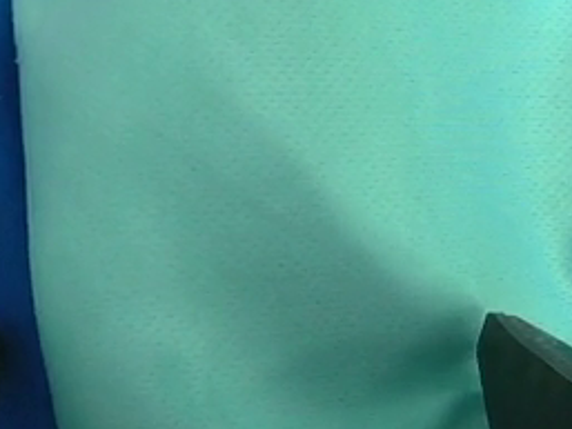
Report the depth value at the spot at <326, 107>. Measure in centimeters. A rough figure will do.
Maybe 15 cm.
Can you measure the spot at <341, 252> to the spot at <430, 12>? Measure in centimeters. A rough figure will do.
Around 5 cm.
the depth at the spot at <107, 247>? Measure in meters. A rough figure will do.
I'd estimate 0.15 m.
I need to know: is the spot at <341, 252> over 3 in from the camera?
Yes.
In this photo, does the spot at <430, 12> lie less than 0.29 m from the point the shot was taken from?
Yes.
